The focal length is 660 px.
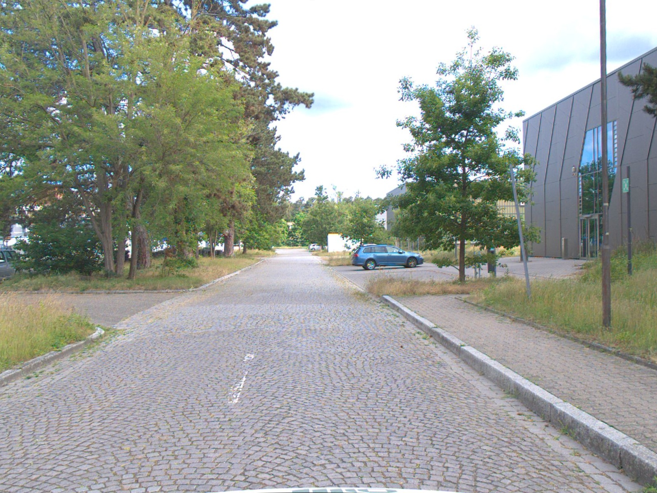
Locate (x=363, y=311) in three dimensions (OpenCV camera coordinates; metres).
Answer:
(0.83, 1.46, 15.61)

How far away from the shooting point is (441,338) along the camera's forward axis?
11286 millimetres

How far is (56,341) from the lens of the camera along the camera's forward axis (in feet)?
35.1

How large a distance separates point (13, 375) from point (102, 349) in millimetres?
2607

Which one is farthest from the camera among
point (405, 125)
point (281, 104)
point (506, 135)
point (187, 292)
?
point (281, 104)

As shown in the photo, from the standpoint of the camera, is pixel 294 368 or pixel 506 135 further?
pixel 506 135

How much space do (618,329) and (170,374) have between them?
6117 mm

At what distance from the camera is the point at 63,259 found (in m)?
26.0

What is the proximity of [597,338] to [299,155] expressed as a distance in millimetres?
54383

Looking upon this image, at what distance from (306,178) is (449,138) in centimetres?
4546

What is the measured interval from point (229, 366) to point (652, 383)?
489 cm

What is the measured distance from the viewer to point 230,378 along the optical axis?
304 inches

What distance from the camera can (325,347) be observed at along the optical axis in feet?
33.3

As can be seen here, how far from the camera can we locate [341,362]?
887 cm

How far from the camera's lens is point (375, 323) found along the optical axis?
43.9 feet

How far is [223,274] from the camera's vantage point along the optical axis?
109ft

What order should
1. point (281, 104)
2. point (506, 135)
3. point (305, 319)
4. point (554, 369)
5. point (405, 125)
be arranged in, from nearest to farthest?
point (554, 369) < point (305, 319) < point (506, 135) < point (405, 125) < point (281, 104)

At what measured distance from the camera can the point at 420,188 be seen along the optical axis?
2053 cm

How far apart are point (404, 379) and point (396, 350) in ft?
7.27

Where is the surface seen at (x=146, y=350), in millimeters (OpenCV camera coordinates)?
(-2844, 1549, 10303)

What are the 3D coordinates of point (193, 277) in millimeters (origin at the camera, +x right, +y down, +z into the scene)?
(-6194, 1340, 30321)

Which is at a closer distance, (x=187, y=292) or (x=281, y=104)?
(x=187, y=292)
